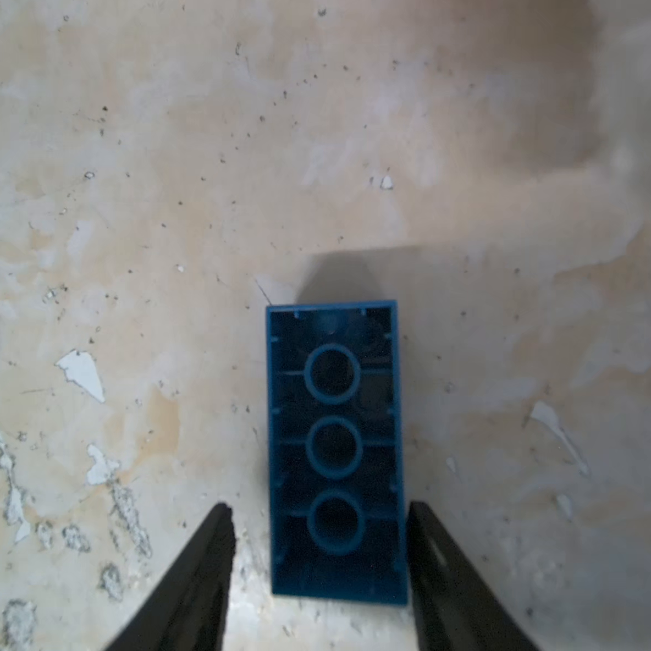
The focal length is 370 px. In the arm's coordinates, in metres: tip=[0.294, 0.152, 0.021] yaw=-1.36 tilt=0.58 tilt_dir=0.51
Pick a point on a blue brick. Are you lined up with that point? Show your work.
Blue brick: pixel (337, 517)
Where the gripper would land: (311, 523)
Error right in the image: about 0.007 m
Error up in the image: about 0.003 m
Image right, in the arm's axes = (cos(yaw), sin(yaw)) = (cos(-1.36), sin(-1.36)) = (0.209, -0.978)
Image up, in the arm's axes = (-sin(yaw), cos(yaw)) = (0.978, 0.209)
Move = error right * image right + error up * image up = 0.007 * (0.209, -0.978) + 0.003 * (0.978, 0.209) = (0.004, -0.006) m
New position = tip + move = (0.294, 0.152) + (0.004, -0.006) = (0.298, 0.146) m
Distance to move = sqrt(0.004^2 + (-0.006)^2) = 0.007 m
Lined up (within 0.02 m)? 0.007 < 0.02, so yes
